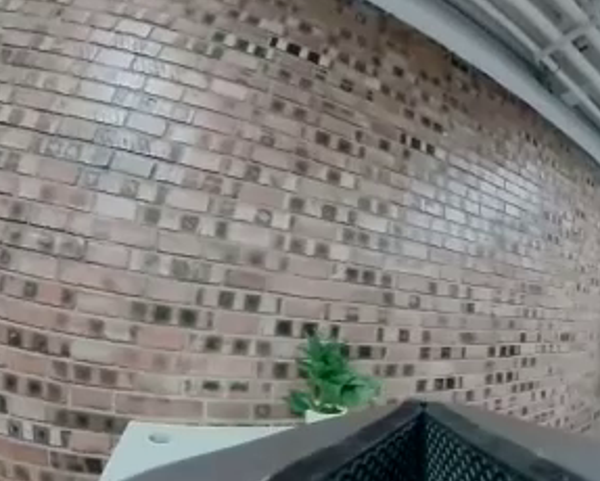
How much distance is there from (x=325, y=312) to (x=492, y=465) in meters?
0.896

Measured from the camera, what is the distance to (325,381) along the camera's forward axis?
761 millimetres

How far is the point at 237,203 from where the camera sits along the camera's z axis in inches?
36.11

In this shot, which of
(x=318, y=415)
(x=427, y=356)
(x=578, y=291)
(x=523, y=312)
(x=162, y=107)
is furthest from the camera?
(x=578, y=291)

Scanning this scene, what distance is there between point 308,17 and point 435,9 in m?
0.718

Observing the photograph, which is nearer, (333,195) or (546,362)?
(333,195)

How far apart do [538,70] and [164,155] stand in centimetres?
211.4

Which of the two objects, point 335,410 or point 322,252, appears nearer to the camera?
point 335,410

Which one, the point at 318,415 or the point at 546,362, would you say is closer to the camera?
the point at 318,415

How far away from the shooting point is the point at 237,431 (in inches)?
31.02

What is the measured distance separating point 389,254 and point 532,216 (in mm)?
879

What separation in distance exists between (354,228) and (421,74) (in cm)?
76.1

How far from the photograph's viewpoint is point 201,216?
88.8cm

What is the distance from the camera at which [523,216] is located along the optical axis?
48.69 inches

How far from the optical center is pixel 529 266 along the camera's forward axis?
1.203m

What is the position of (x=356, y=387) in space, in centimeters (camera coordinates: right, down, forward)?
(12.9, 38.6, 77.1)

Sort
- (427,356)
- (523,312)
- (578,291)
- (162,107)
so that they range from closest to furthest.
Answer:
(162,107), (427,356), (523,312), (578,291)

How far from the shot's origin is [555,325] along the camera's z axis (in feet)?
3.941

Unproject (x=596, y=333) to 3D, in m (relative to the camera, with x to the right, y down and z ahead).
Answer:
(1.786, 0.599, 1.314)

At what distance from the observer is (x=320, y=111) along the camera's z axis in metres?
1.024

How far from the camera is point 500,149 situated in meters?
1.254

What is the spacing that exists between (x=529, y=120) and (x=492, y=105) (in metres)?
0.337

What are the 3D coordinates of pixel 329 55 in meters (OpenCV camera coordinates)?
(0.070, -0.665, 1.066)
